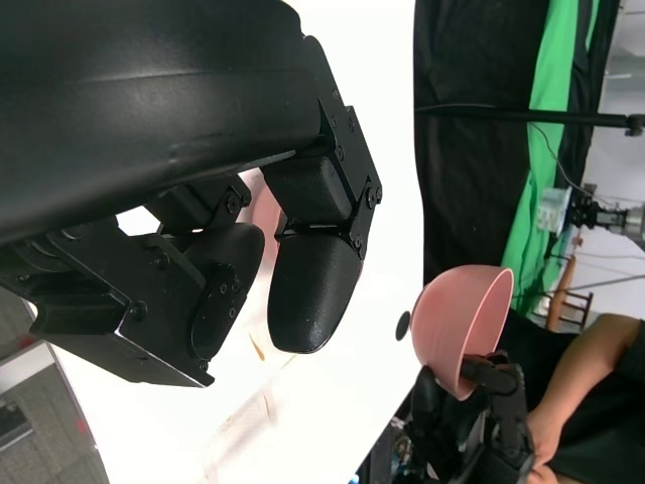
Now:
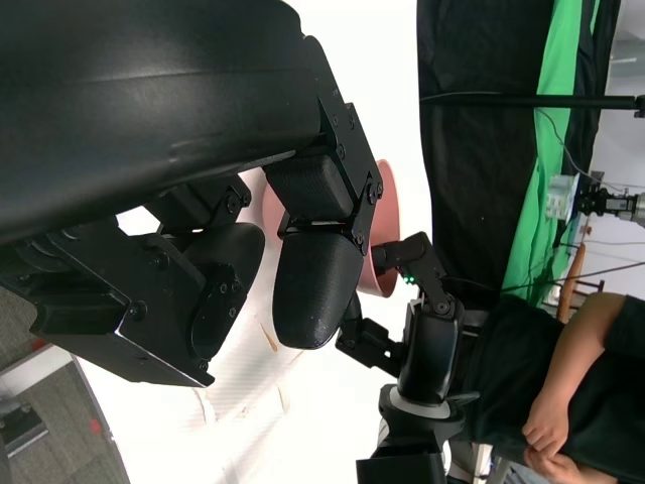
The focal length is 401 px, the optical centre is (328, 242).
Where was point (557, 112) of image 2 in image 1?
[550, 127]
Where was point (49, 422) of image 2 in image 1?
[35, 421]
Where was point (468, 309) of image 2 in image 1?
hidden
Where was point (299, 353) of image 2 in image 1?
[290, 359]
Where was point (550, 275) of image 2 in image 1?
[541, 286]
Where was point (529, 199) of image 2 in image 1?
[521, 211]
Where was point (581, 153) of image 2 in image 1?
[573, 167]
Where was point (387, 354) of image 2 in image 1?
moved
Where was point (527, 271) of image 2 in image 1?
[517, 282]
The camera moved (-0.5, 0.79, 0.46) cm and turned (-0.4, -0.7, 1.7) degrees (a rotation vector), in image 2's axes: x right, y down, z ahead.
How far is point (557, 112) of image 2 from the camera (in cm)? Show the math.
Match in image 1: (550, 127)
Lens distortion: small
Without the rotation = (550, 127) rotated by (0.4, 0.7, -1.7) degrees = (553, 116)
Shift in x = 553 − 557 = -4 px, too small to triangulate
Depth ≈ 86.1 cm
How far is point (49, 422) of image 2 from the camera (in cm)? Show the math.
Match in image 1: (35, 421)
Lens distortion: small
Without the rotation = (35, 421) rotated by (0.4, 0.7, -1.7) degrees = (49, 425)
Shift in y = 425 − 422 = 3 px, too small to triangulate
Depth ≈ 92.4 cm
